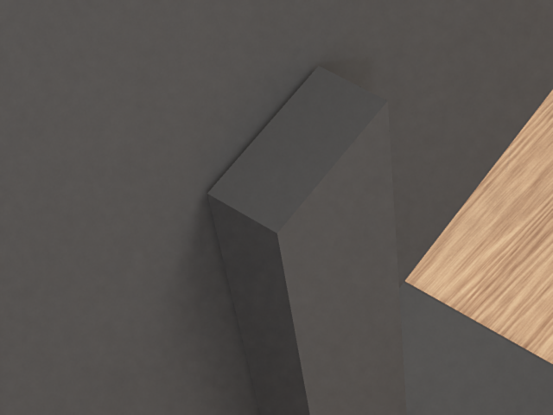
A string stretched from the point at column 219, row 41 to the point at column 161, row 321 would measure four inches.
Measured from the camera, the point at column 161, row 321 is eighteen inches away.
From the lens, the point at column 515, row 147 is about thirty-one inches away.
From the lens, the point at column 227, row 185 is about seventeen inches away.
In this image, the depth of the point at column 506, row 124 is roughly twenty-five inches.
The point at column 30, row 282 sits fifteen inches from the camera.
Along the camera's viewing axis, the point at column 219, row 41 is sixteen inches out.
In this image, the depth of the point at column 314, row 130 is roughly seventeen inches.
